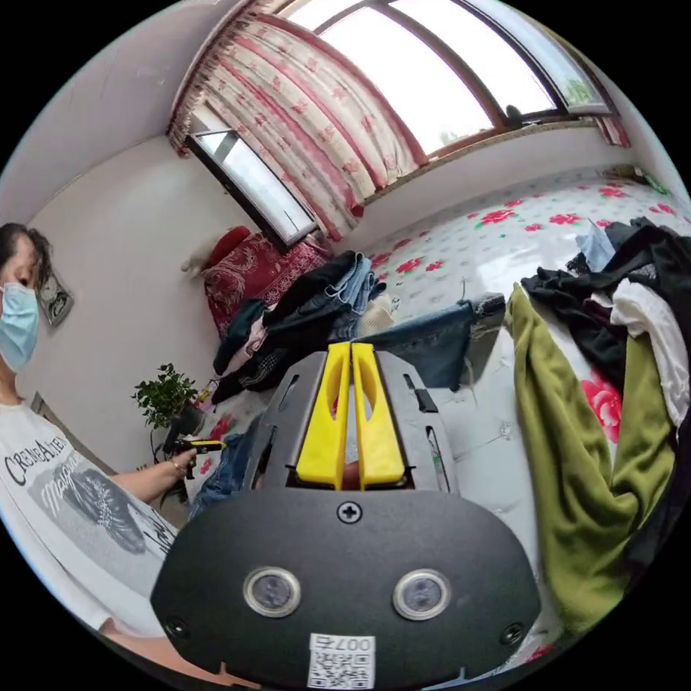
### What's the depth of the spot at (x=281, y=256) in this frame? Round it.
about 134 centimetres

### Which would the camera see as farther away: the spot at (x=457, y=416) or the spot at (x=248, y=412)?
the spot at (x=248, y=412)

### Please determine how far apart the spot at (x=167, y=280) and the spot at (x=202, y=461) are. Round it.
about 120 centimetres

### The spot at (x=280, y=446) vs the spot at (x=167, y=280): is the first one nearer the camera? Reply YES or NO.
YES

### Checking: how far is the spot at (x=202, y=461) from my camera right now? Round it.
about 73 centimetres

